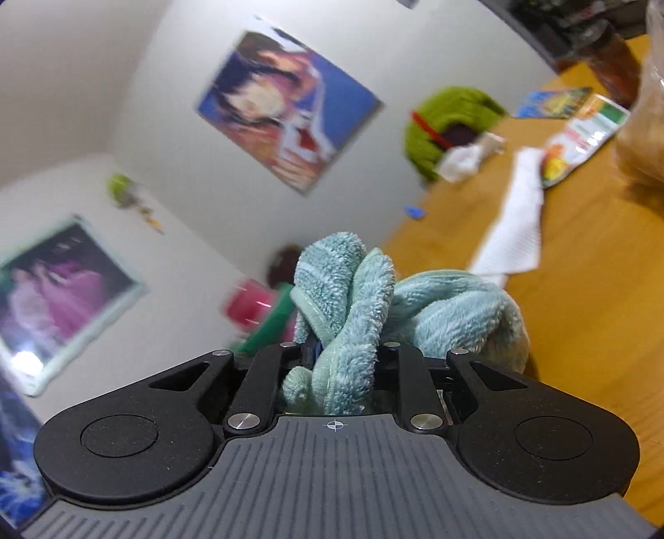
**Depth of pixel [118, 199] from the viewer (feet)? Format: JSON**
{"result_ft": 6.0}

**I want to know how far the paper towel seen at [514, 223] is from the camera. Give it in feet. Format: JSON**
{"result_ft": 1.0}

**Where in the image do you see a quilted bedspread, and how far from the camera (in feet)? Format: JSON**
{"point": null, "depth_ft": null}

